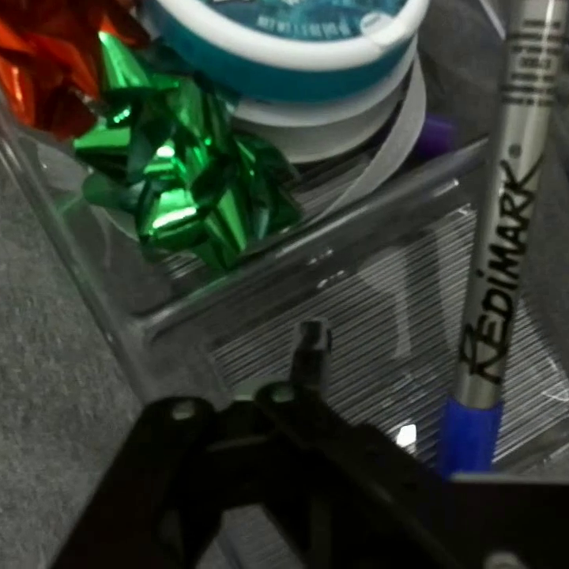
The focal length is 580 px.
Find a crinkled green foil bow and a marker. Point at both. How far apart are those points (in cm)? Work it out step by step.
Crinkled green foil bow: at (198, 175), depth ~ 14.5 cm
Marker: at (490, 301), depth ~ 15.8 cm
Gap in the image plane ~ 8.2 cm
Depth gap = 15.8 - 14.5 = 1.3 cm
Straight-line distance = sqrt(gap in the image plane**2 + depth gap**2) = sqrt(8.2**2 + 1.3**2) = 8.3 cm
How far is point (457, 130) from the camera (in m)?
0.207
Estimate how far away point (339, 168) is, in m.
0.190
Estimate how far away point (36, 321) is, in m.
0.187
